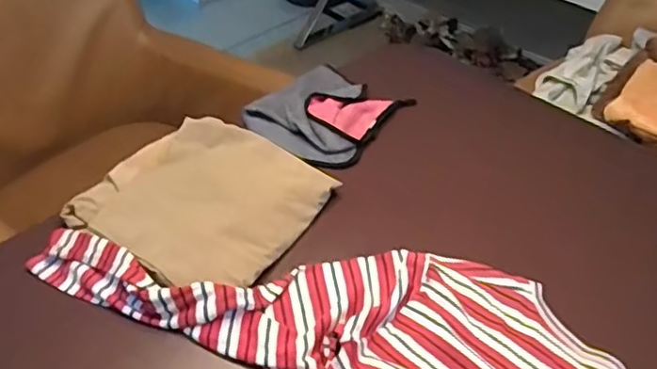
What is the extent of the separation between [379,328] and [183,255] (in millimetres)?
229

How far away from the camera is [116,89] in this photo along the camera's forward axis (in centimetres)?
147.3

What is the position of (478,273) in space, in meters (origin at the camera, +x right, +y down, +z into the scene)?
(0.173, 0.102, 0.710)

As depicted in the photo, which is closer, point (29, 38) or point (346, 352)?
point (346, 352)

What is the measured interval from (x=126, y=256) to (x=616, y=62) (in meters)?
1.160

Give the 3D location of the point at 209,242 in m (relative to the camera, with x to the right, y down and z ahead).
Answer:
(-0.134, 0.065, 0.694)

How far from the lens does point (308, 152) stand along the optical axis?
88.0 cm

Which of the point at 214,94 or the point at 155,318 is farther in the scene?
the point at 214,94

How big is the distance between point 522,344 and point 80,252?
491 millimetres

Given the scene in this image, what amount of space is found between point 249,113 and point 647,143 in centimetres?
77.0

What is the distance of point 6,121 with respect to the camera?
127.3 centimetres

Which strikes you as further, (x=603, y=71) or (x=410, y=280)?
(x=603, y=71)

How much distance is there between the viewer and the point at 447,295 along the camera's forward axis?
68.5 centimetres

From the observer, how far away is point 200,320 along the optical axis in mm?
633

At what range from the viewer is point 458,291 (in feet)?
2.260

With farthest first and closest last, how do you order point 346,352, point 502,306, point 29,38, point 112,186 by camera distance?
point 29,38 > point 112,186 > point 502,306 > point 346,352

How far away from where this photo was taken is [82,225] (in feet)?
2.436

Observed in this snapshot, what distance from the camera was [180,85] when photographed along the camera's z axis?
1316mm

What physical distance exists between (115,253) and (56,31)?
82.9 cm

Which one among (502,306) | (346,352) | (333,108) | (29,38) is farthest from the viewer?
(29,38)

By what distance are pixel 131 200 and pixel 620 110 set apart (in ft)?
3.187

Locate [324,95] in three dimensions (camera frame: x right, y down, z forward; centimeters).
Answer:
(-0.7, -14.0, 97.1)

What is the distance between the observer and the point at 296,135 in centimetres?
89.9
